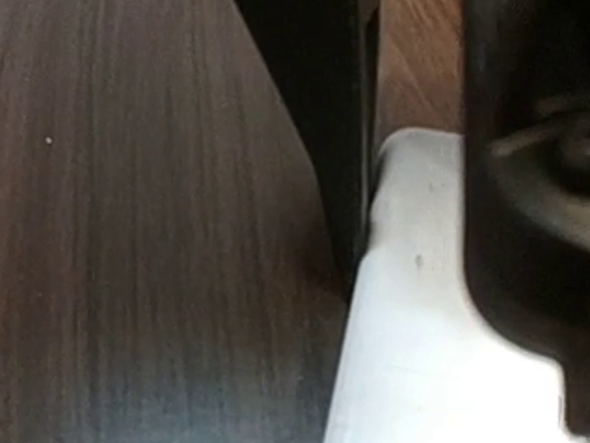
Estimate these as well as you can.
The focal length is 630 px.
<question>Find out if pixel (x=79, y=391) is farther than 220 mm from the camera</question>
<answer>no</answer>
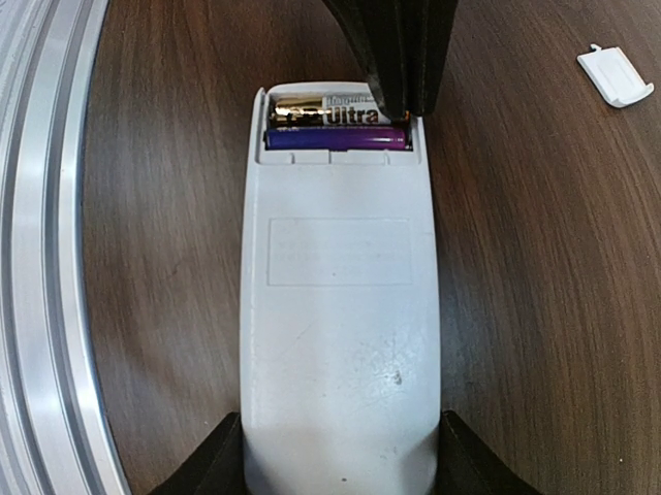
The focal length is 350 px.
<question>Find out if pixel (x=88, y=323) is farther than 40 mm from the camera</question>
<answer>yes</answer>
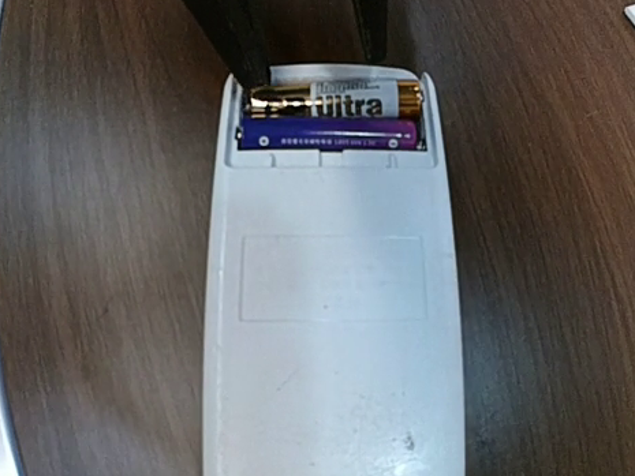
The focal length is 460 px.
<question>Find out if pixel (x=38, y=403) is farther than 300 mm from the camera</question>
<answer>no</answer>
